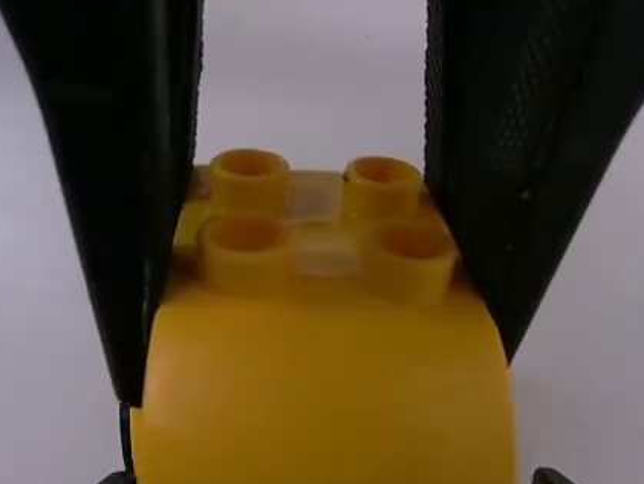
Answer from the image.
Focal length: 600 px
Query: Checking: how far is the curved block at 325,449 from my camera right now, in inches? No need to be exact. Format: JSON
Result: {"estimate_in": 2}
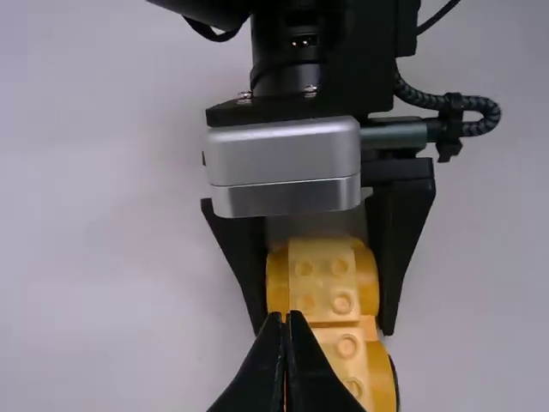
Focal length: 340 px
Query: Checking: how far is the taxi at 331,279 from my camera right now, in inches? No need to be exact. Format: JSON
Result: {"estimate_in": 6}
